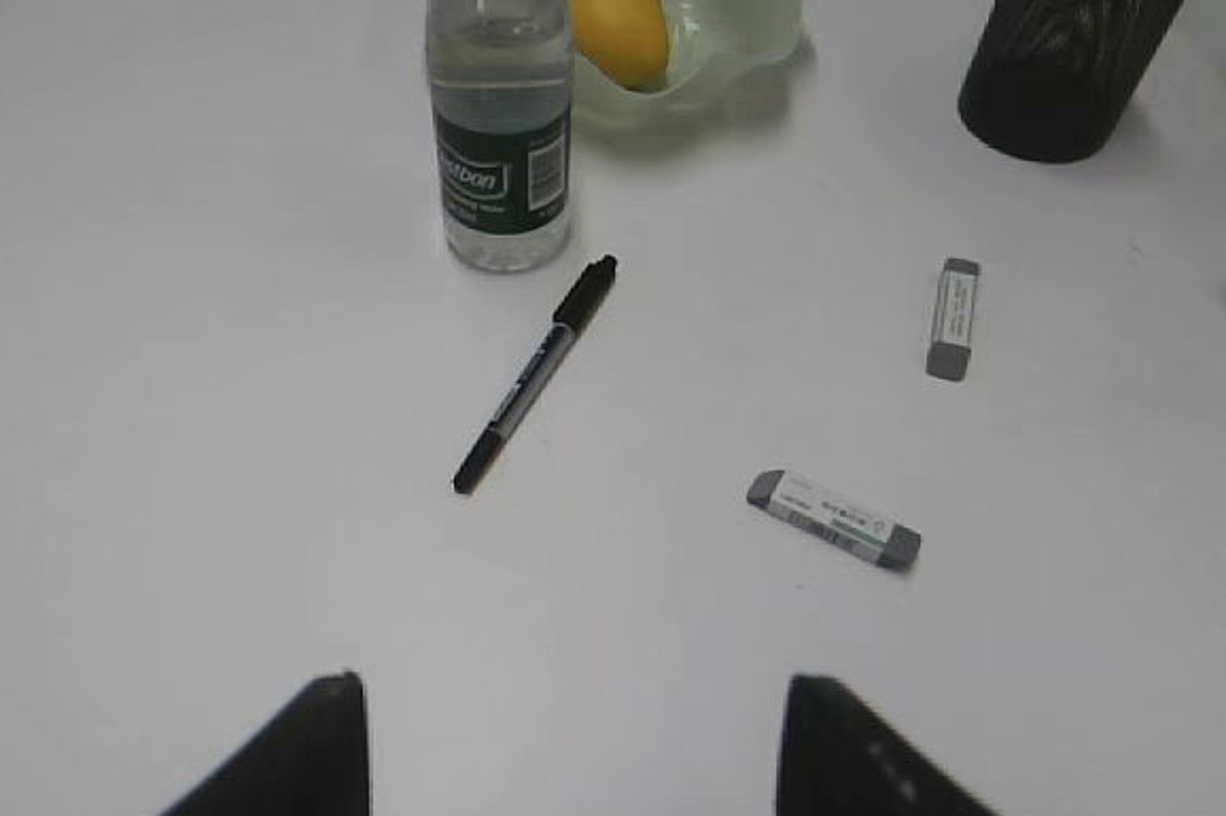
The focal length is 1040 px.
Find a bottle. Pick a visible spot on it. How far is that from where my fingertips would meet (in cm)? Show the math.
Where the fingertips would meet: pixel (570, 779), depth ≈ 12.0 cm
Bottle: pixel (499, 149), depth ≈ 41.9 cm
Ahead = object depth - fingertip depth = 41.9 - 12.0 = 29.9 cm
Right of the fingertips ≈ -2.2 cm
Down from the fingertips ≈ -16.5 cm
Straight-line distance = √(ahead² + right² + down²) = √(29.9² + (-2.2)² + (-16.5)²) = 34.2 cm
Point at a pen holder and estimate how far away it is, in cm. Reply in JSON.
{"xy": [1067, 73], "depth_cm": 48.8}
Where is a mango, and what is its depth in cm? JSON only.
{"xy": [622, 39], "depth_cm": 51.5}
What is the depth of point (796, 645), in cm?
37.3
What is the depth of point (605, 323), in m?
0.46
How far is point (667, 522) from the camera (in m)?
0.40
